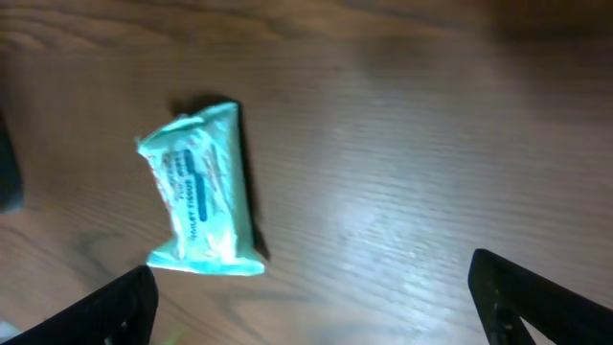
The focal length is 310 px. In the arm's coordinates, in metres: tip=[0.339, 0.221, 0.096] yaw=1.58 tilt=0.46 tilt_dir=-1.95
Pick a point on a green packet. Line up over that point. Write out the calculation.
Green packet: pixel (190, 149)
Where the gripper would land: (379, 186)
Error right in the picture ≈ -0.117 m
Error up in the picture ≈ 0.020 m
Picture right, in the arm's axes = (cos(yaw), sin(yaw)) = (cos(1.58), sin(1.58)) = (-0.009, 1.000)
Picture up, in the arm's axes = (-sin(yaw), cos(yaw)) = (-1.000, -0.009)
Move = error right · picture right + error up · picture up = -0.117 · (-0.009, 1.000) + 0.020 · (-1.000, -0.009) = (-0.019, -0.117) m
Target = tip + move = (0.339, 0.221) + (-0.019, -0.117) = (0.320, 0.104) m
Length of the move = √((-0.019)² + (-0.117)²) = 0.119 m
Lined up before the move (within 0.02 m)? 0.119 ≥ 0.02, so no
